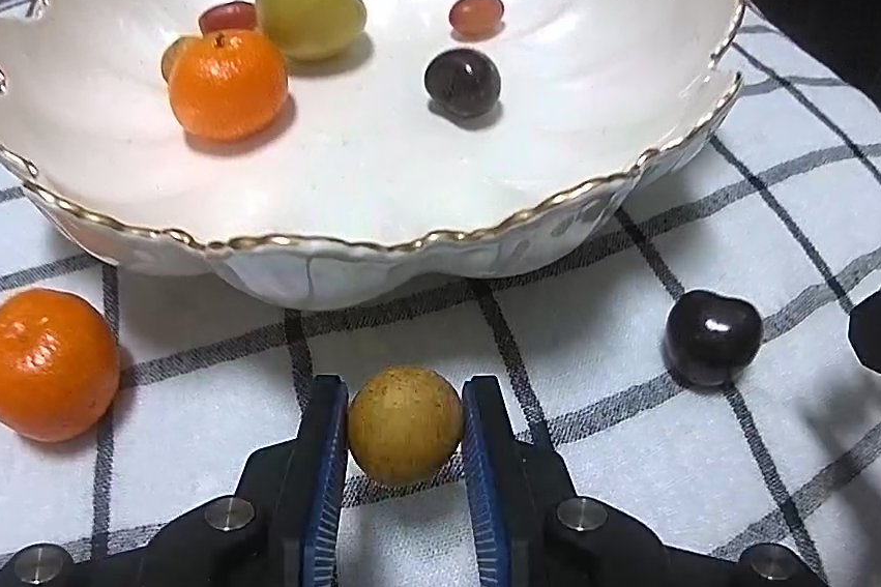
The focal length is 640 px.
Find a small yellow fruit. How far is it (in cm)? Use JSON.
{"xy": [404, 422], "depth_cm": 10.7}
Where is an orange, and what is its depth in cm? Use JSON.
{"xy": [47, 363], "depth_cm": 14.6}
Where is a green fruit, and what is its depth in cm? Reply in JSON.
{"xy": [311, 6], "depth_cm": 24.3}
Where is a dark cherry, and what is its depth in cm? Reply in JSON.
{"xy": [712, 338], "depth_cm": 15.6}
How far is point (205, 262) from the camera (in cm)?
13.9
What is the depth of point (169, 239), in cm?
13.5
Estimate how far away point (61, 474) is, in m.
0.153
